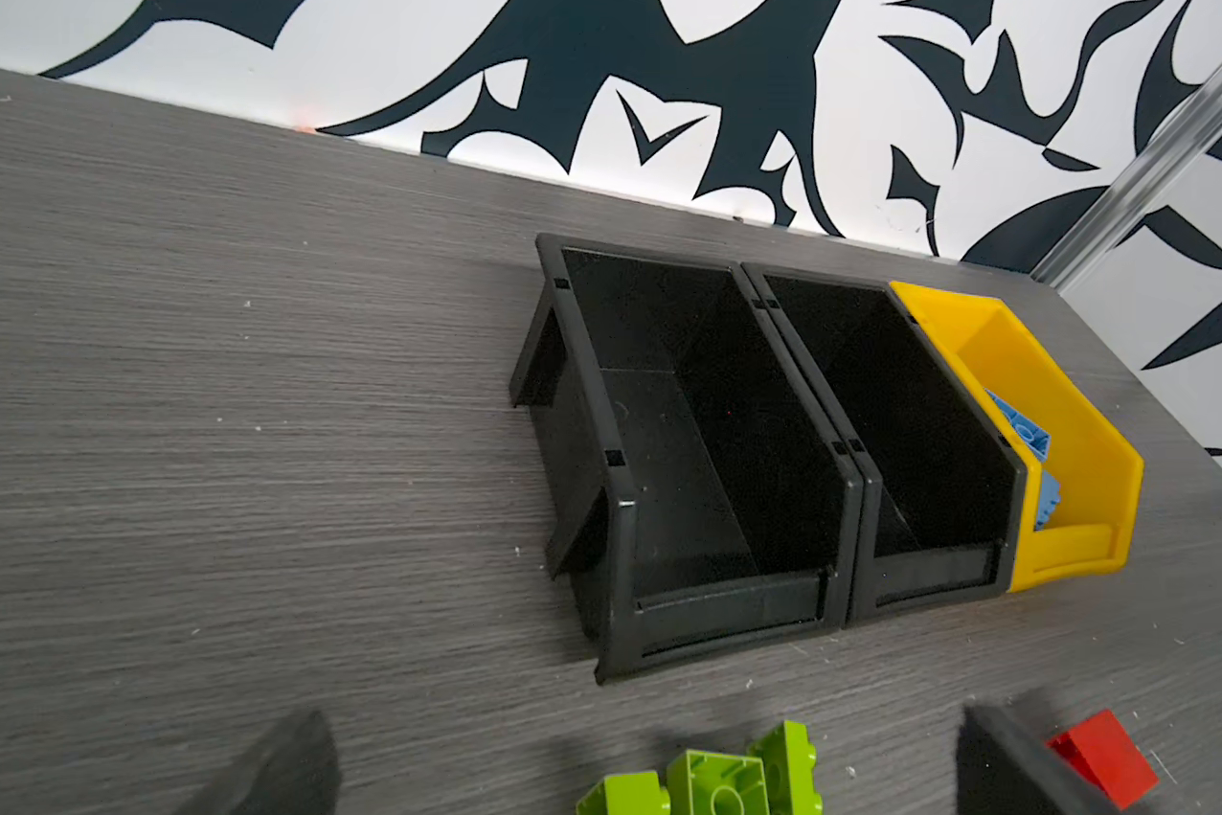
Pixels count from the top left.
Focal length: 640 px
The outer black bin at (707, 488) stays put; if you carried the yellow bin at (982, 337) there, would you move it right or left across the image? left
With an aperture of 10 inches, is the gripper wide enough for the outer black bin at (707, 488)? Yes or no? yes
In the photo, compared with the outer black bin at (707, 488), is the yellow bin at (982, 337) down or up? up
